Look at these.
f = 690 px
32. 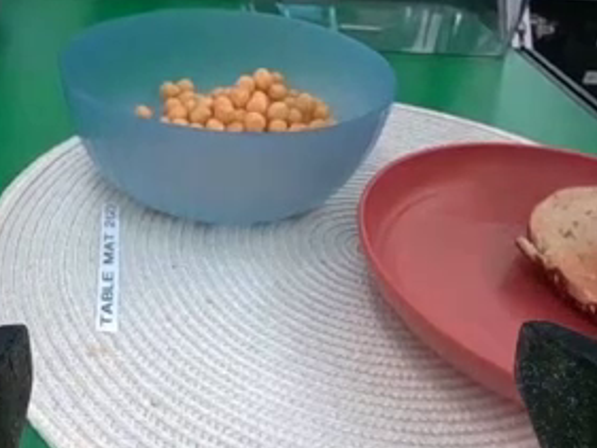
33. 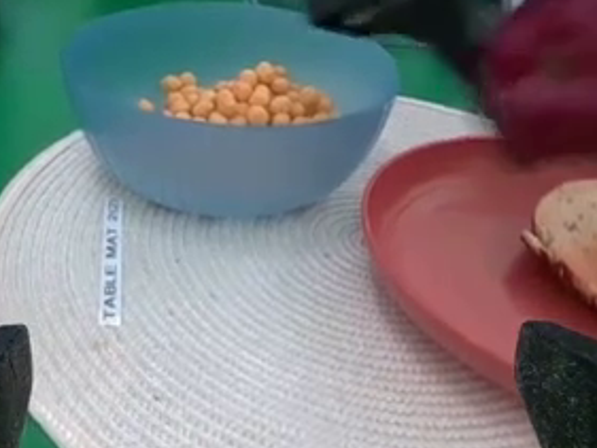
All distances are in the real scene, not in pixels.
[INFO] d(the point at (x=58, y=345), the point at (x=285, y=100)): 19.8 centimeters
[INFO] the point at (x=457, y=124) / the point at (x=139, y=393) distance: 31.5 centimeters
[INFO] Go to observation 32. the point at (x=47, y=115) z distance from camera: 43.5 centimeters
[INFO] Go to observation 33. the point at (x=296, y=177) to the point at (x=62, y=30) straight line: 33.7 centimeters
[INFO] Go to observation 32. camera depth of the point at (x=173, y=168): 30.6 centimeters
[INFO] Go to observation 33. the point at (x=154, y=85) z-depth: 41.8 centimeters
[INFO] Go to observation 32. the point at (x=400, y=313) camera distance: 28.0 centimeters
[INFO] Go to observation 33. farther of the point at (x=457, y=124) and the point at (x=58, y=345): the point at (x=457, y=124)
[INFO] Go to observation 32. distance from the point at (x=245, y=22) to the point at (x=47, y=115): 14.1 centimeters
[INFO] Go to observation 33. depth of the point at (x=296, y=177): 32.0 centimeters
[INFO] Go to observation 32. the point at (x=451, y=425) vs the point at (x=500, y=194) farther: the point at (x=500, y=194)
